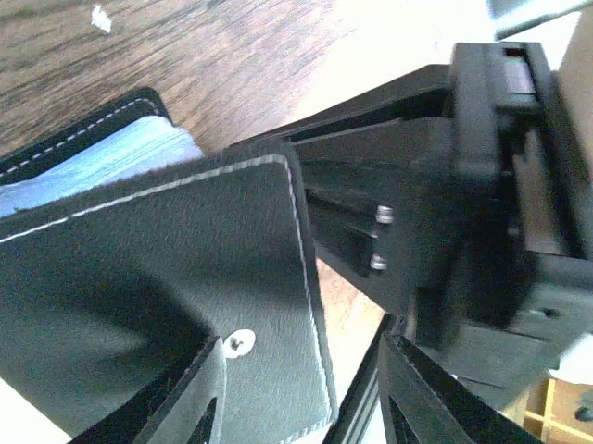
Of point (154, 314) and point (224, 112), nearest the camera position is point (154, 314).
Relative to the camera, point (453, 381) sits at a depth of 0.066 m.
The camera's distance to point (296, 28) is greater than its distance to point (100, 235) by 0.087 m.
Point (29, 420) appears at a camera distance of 0.099 m.
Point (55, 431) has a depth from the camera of 0.105 m.
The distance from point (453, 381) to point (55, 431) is 0.112 m.
